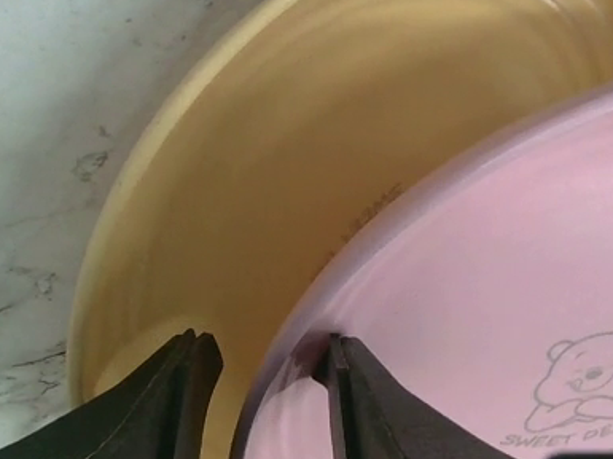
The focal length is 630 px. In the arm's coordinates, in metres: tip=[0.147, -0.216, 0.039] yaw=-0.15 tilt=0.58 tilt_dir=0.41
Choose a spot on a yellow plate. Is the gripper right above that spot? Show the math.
Yellow plate: at (465, 19)
Where the gripper would land: (266, 349)
Offset right in the image: about 0.066 m
Offset up in the image: about 0.066 m
Image right, in the arm's axes = (cos(yaw), sin(yaw)) = (cos(-0.15), sin(-0.15)) = (0.989, -0.149)
Image up, in the arm's axes = (-sin(yaw), cos(yaw)) = (0.149, 0.989)
Move = offset right * image right + offset up * image up = 0.066 * (0.989, -0.149) + 0.066 * (0.149, 0.989) = (0.075, 0.055) m
Target = tip + move = (0.147, -0.216) + (0.075, 0.055) = (0.222, -0.161) m
Distance to move = sqrt(0.075^2 + 0.055^2) = 0.093 m
Lined up (within 0.02 m)? 0.093 >= 0.02, so no
